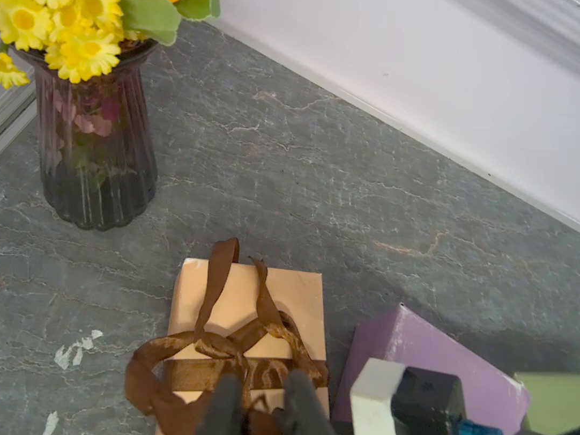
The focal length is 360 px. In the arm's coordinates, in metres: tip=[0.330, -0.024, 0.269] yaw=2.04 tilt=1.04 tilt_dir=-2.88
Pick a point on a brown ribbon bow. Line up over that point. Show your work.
Brown ribbon bow: pixel (151, 395)
Where the gripper would land: (165, 409)
Offset right in the picture ≈ -0.010 m
Offset up in the picture ≈ 0.009 m
Picture right, in the arm's axes = (cos(yaw), sin(yaw)) = (cos(2.04), sin(2.04)) = (-0.452, 0.892)
Picture up, in the arm's axes = (-sin(yaw), cos(yaw)) = (-0.892, -0.452)
Move = offset right × picture right + offset up × picture up = -0.010 × (-0.452, 0.892) + 0.009 × (-0.892, -0.452) = (-0.004, -0.013) m
Target = tip + move = (0.330, -0.024) + (-0.004, -0.013) = (0.326, -0.037) m
Distance to move = √((-0.004)² + (-0.013)²) = 0.014 m
Lined up before moving (within 0.02 m)? 0.014 < 0.02, so yes
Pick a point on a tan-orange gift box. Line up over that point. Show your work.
Tan-orange gift box: pixel (294, 287)
Where the gripper would land: (165, 409)
Offset right in the picture ≈ 0.102 m
Offset up in the picture ≈ 0.088 m
Picture right, in the arm's axes = (cos(yaw), sin(yaw)) = (cos(2.04), sin(2.04)) = (-0.452, 0.892)
Picture up, in the arm's axes = (-sin(yaw), cos(yaw)) = (-0.892, -0.452)
Move = offset right × picture right + offset up × picture up = 0.102 × (-0.452, 0.892) + 0.088 × (-0.892, -0.452) = (-0.125, 0.051) m
Target = tip + move = (0.330, -0.024) + (-0.125, 0.051) = (0.205, 0.027) m
Distance to move = √((-0.125)² + 0.051²) = 0.135 m
Lined up before moving (within 0.02 m)? 0.135 ≥ 0.02, so no
